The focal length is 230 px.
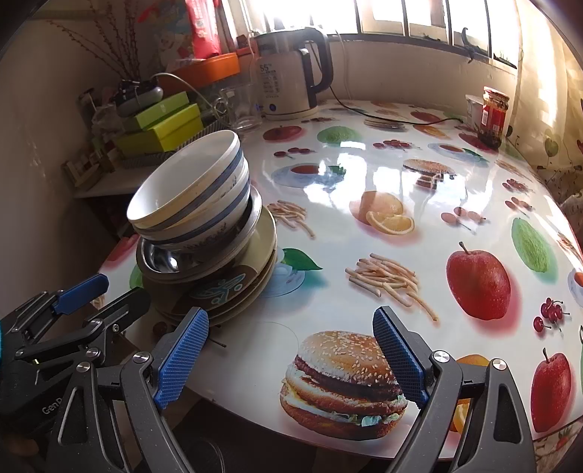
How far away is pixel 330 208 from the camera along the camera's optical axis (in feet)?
0.868

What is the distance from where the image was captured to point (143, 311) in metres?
0.123

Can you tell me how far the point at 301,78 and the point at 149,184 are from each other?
452 mm

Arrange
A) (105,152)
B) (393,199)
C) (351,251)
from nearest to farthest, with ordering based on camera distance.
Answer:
(351,251), (393,199), (105,152)

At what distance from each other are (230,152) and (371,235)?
0.521 ft

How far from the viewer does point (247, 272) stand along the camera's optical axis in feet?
0.587

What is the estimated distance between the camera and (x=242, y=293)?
174 mm

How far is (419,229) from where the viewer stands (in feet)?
0.728

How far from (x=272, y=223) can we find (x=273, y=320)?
87mm

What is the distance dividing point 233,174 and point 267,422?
0.589 ft

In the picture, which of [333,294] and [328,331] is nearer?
[328,331]

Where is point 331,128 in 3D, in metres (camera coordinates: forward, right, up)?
(0.434, 0.083, 0.225)

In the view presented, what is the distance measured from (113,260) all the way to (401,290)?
38.5 centimetres

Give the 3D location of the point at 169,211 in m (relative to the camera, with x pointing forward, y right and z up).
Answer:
(0.128, -0.076, 0.016)

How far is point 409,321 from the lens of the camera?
0.521ft

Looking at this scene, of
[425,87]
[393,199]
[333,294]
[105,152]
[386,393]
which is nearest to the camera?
[386,393]

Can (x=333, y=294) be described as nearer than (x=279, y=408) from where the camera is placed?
No

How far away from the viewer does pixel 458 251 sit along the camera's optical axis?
0.631 feet

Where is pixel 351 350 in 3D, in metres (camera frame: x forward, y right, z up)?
(0.154, 0.046, -0.085)

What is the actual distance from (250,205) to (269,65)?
443 millimetres

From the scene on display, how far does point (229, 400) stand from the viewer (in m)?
0.138

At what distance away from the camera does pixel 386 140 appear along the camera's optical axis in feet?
1.223

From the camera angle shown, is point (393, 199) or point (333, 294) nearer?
point (333, 294)
